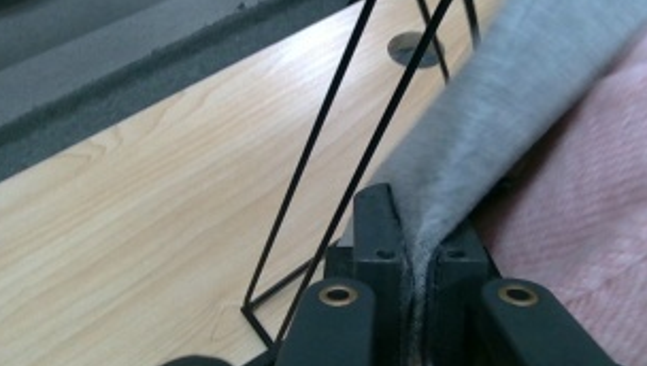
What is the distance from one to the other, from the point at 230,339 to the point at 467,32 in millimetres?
321

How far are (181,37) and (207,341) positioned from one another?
124.9 centimetres

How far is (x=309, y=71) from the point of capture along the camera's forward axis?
385 millimetres

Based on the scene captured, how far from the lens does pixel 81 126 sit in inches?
46.06

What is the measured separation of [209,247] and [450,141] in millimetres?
225

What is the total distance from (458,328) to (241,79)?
33.1 centimetres

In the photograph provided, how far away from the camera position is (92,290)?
0.28m

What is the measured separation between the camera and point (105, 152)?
34.1cm

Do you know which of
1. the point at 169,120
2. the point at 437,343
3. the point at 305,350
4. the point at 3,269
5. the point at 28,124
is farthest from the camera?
the point at 28,124

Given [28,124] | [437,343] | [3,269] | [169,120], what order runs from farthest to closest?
1. [28,124]
2. [169,120]
3. [3,269]
4. [437,343]

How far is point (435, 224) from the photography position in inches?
3.57

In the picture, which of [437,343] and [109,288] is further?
[109,288]

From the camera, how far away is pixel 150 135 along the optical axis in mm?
349

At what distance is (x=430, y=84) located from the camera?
37.1 centimetres

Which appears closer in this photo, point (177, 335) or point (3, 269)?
point (177, 335)

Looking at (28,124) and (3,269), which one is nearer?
(3,269)

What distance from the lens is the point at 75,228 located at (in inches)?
11.97

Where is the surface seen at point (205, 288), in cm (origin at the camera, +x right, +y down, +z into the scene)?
(-6.9, 6.2, 27.5)

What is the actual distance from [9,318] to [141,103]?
1.01 meters

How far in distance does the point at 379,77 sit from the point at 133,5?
4.303 feet

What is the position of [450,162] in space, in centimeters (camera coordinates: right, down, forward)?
(2.6, -0.4, 9.3)

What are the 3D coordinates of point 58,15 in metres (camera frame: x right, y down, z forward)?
(-0.778, -0.492, 1.422)

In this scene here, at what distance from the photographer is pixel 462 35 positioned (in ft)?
1.33
